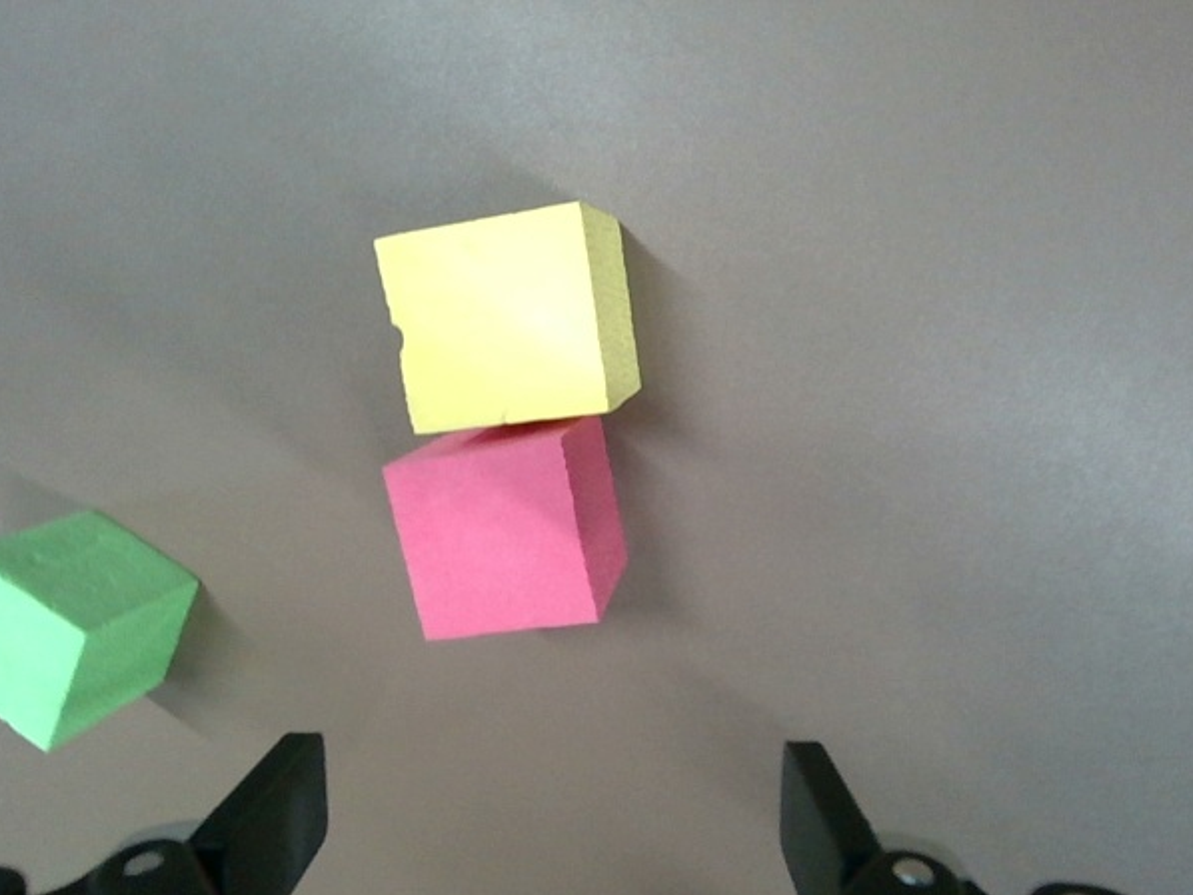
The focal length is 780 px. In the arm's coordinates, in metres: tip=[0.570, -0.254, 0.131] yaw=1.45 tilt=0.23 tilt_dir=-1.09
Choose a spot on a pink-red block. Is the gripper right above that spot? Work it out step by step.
Pink-red block: pixel (502, 530)
Spot straight below the gripper: (645, 573)
Offset right in the picture ≈ -0.036 m
Offset up in the picture ≈ 0.032 m
Picture right, in the arm's axes = (cos(yaw), sin(yaw)) = (cos(1.45), sin(1.45)) = (0.121, 0.993)
Picture up, in the arm's axes = (-sin(yaw), cos(yaw)) = (-0.993, 0.121)
Move = offset right × picture right + offset up × picture up = -0.036 × (0.121, 0.993) + 0.032 × (-0.993, 0.121) = (-0.036, -0.032) m
New position = tip + move = (0.570, -0.254) + (-0.036, -0.032) = (0.534, -0.286) m
Distance to move = √((-0.036)² + (-0.032)²) = 0.048 m
Lined up (within 0.02 m)? 0.048 ≥ 0.02, so no
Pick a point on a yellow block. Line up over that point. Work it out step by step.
Yellow block: pixel (510, 316)
Spot straight below the gripper: (645, 573)
Offset right in the picture ≈ -0.030 m
Offset up in the picture ≈ 0.096 m
Picture right, in the arm's axes = (cos(yaw), sin(yaw)) = (cos(1.45), sin(1.45)) = (0.121, 0.993)
Picture up, in the arm's axes = (-sin(yaw), cos(yaw)) = (-0.993, 0.121)
Move = offset right × picture right + offset up × picture up = -0.030 × (0.121, 0.993) + 0.096 × (-0.993, 0.121) = (-0.099, -0.018) m
New position = tip + move = (0.570, -0.254) + (-0.099, -0.018) = (0.471, -0.272) m
Distance to move = √((-0.099)² + (-0.018)²) = 0.101 m
Lined up to begin with (within 0.02 m)? 0.101 ≥ 0.02, so no
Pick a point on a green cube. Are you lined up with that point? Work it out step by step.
Green cube: pixel (70, 620)
Spot straight below the gripper: (645, 573)
Offset right in the picture ≈ -0.207 m
Offset up in the picture ≈ -0.010 m
Picture right, in the arm's axes = (cos(yaw), sin(yaw)) = (cos(1.45), sin(1.45)) = (0.121, 0.993)
Picture up, in the arm's axes = (-sin(yaw), cos(yaw)) = (-0.993, 0.121)
Move = offset right × picture right + offset up × picture up = -0.207 × (0.121, 0.993) + (-0.010) × (-0.993, 0.121) = (-0.015, -0.207) m
New position = tip + move = (0.570, -0.254) + (-0.015, -0.207) = (0.555, -0.461) m
Distance to move = √((-0.015)² + (-0.207)²) = 0.208 m
Lined up (within 0.02 m)? 0.208 ≥ 0.02, so no
